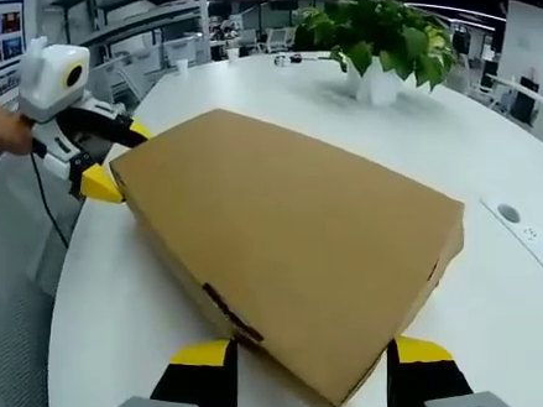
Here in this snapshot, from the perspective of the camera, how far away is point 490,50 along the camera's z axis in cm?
320.0

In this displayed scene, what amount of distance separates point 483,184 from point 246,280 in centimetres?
39.2

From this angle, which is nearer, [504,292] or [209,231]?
[209,231]

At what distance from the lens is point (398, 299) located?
0.317 feet

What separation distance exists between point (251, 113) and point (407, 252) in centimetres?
51.4

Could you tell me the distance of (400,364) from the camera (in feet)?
0.237

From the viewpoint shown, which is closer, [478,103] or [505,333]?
[505,333]

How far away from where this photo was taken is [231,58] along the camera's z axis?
134.3 cm

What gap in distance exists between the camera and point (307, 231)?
0.133m

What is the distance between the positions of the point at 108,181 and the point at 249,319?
0.196m

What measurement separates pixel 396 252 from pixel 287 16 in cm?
675.5

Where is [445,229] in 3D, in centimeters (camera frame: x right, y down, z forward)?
(9.7, 1.3, 12.2)

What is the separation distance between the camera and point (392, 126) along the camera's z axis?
0.469 metres

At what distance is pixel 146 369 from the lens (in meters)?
0.163

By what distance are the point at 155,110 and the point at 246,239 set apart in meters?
0.740

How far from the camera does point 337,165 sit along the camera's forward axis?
0.581ft

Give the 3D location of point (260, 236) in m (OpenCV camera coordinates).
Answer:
(-0.006, 0.017, 0.134)

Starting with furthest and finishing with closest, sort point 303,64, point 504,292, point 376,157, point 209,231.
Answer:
point 303,64, point 376,157, point 504,292, point 209,231

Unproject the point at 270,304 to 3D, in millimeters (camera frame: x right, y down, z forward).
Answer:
(-1, 42, 104)

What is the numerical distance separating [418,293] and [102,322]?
26.5cm

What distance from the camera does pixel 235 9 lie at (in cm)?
489.1

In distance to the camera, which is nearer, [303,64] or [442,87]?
[442,87]

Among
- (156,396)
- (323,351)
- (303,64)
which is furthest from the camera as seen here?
(303,64)
